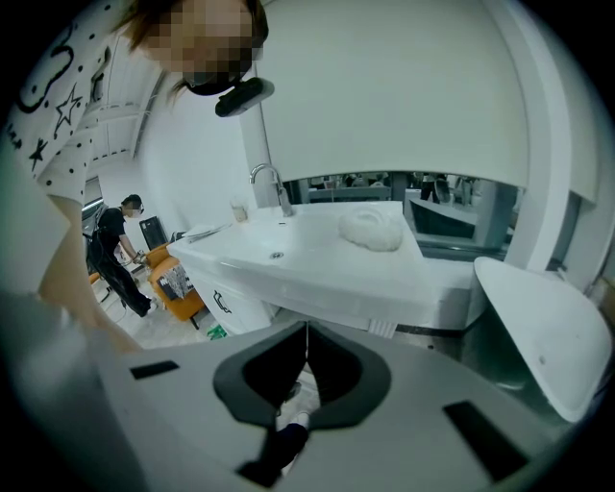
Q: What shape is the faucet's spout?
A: Curved, like a hook
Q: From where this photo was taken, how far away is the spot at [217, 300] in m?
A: 0.549
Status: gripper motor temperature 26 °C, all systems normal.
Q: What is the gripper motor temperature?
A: 26 °C
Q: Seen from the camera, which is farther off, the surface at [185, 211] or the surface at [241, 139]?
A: surface at [185, 211]
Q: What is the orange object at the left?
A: A chair
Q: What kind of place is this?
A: It is a bright indoor room with a white washbasin beside a window.
